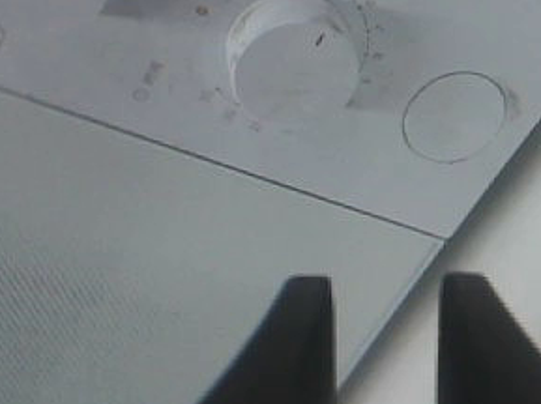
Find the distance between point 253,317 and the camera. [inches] Approx. 13.8 inches.
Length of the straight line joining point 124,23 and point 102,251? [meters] Approx. 0.087 meters.
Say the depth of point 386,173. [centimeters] Approx. 31.1 centimeters.
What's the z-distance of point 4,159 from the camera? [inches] Approx. 11.5 inches.
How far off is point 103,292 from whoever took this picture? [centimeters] Approx. 33.1 centimeters.
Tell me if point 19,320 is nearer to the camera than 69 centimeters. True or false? True.
